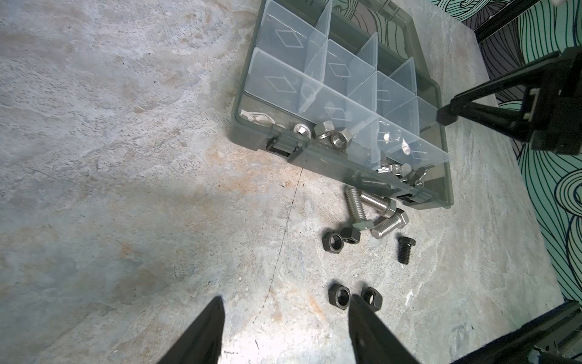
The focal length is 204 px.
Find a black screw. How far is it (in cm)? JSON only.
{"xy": [404, 250], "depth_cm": 26.6}
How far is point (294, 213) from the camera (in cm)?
22.4
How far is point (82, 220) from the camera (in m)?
0.150
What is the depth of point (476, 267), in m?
0.341
